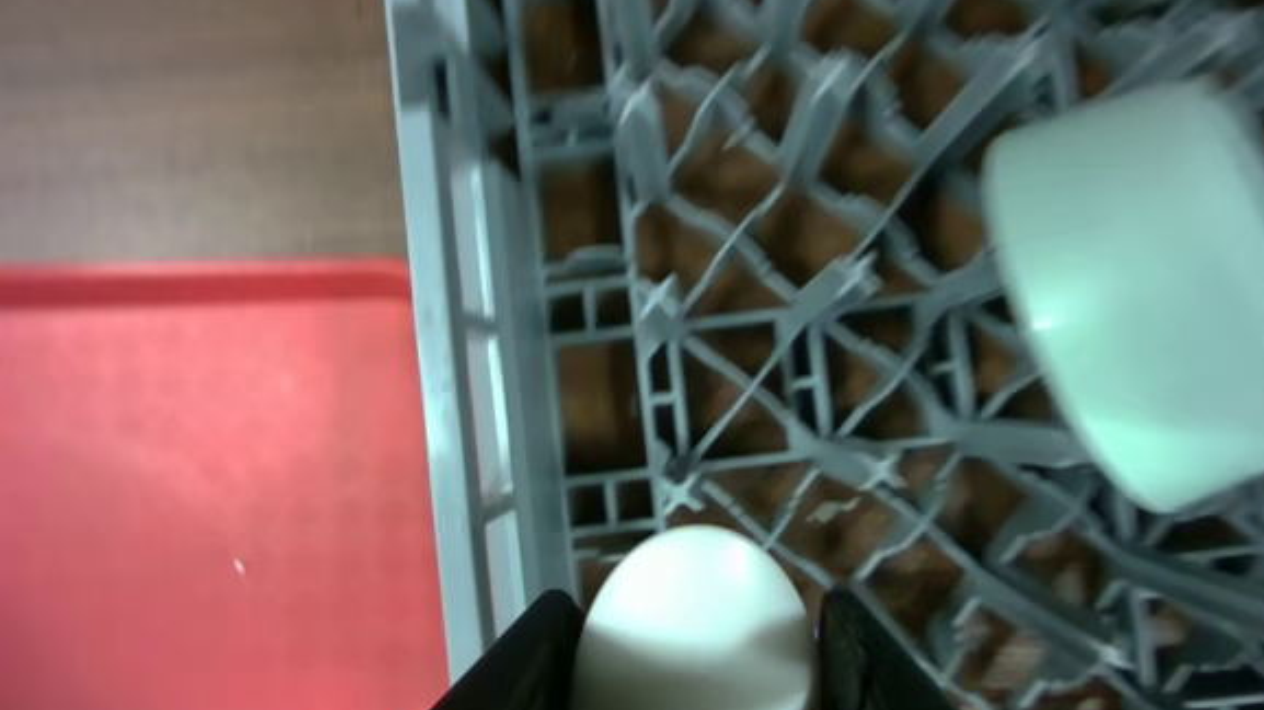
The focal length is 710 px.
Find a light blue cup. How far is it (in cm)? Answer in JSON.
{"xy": [1186, 290], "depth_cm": 14.9}
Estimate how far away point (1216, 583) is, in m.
0.22
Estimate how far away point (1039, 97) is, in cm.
26.4
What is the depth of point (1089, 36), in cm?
26.6
